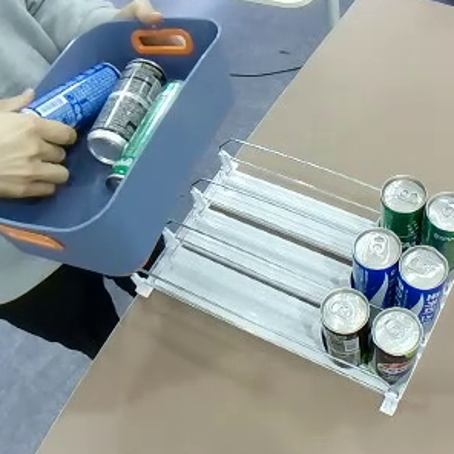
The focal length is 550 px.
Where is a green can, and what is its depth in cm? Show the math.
Location: (404, 195)
Edges: (382, 212), (424, 212)
Apparent size = 424 - 382 = 42 px
Actual size ≈ 4.6 cm
Depth = focal length · actual size / apparent size = 550 · 4.6 / 42 = 60.2 cm
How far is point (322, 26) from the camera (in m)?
2.23
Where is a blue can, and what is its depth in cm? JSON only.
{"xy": [74, 105], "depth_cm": 52.3}
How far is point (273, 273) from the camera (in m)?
0.72
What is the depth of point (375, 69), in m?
0.87
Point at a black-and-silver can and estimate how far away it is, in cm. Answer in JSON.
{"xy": [141, 82], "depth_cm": 53.8}
